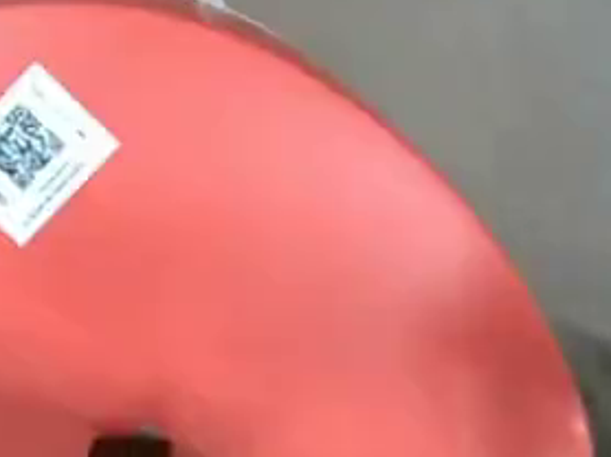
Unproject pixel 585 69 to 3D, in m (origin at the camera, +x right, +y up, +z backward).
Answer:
(0.104, 0.061, -0.339)

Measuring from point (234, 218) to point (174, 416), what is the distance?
0.038 metres

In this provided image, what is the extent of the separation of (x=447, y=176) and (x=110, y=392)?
21.7 cm

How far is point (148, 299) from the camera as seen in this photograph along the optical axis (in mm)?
147

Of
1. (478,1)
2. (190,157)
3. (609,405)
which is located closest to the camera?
(190,157)

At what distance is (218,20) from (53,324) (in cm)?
6.2

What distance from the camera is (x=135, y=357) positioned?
0.149m

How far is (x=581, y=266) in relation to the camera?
358mm

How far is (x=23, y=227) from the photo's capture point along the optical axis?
142mm

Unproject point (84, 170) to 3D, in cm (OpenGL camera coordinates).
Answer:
(-3.8, 1.0, -14.2)

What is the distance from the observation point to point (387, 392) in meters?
0.155

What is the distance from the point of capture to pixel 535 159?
34.5 centimetres

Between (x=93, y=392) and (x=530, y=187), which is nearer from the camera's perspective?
(x=93, y=392)

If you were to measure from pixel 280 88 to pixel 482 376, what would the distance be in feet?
0.202

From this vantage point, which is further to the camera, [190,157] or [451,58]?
[451,58]

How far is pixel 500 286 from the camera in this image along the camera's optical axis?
6.00 inches

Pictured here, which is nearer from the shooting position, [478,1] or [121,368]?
[121,368]

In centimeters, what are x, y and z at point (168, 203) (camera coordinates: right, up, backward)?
(-2.4, 0.4, -14.4)

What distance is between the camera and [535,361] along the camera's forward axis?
15.6cm

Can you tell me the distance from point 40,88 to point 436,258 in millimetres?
73

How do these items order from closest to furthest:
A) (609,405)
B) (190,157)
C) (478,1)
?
(190,157) < (478,1) < (609,405)

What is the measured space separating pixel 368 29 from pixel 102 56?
0.200 metres

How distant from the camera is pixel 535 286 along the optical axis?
35.7cm
